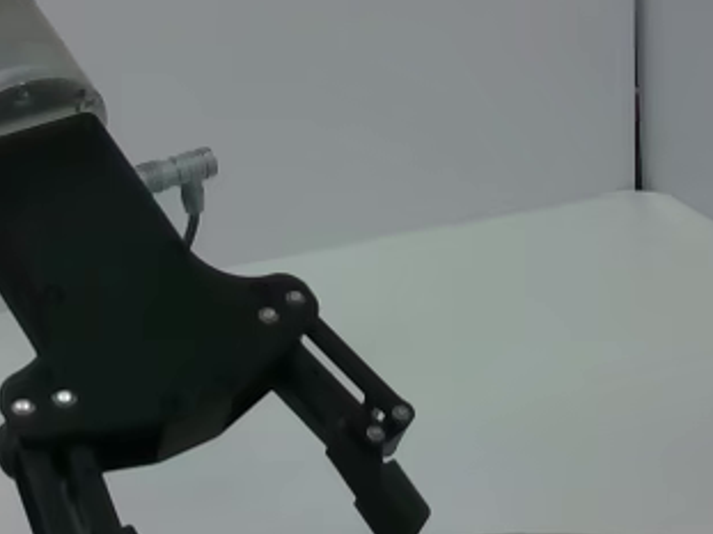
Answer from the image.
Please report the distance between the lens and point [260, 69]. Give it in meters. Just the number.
0.857
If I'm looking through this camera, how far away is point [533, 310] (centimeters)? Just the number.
77.4
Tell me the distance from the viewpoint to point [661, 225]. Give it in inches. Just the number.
34.5
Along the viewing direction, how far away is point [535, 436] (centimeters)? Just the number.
64.0
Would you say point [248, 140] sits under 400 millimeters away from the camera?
no
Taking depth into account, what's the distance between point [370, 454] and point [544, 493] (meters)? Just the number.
0.259
